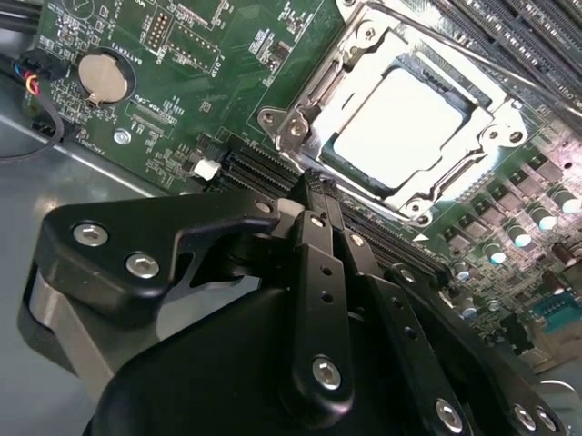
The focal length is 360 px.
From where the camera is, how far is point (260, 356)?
0.224 feet

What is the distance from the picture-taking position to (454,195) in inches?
6.93

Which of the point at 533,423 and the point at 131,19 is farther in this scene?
the point at 131,19

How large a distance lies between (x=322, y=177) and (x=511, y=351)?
17.4 centimetres

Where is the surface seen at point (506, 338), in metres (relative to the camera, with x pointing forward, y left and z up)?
(0.228, -0.139, -0.078)

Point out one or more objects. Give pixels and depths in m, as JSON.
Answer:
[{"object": "cpu cover", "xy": [305, 101], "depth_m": 0.148}, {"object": "coin battery", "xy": [101, 76], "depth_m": 0.146}]

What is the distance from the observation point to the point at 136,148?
0.561 feet

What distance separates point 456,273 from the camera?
197 mm

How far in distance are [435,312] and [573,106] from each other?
114mm

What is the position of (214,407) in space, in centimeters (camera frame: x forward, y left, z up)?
(5.6, 1.2, -3.0)

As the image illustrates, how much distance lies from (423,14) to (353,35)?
27mm

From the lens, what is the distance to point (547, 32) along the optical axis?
0.13 meters

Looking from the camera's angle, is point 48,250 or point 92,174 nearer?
point 48,250

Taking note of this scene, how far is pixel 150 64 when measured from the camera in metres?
0.15

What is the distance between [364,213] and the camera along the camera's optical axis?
0.19 m

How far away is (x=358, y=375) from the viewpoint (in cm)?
7.3

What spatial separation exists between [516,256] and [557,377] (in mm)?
74

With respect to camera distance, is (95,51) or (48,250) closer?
(48,250)
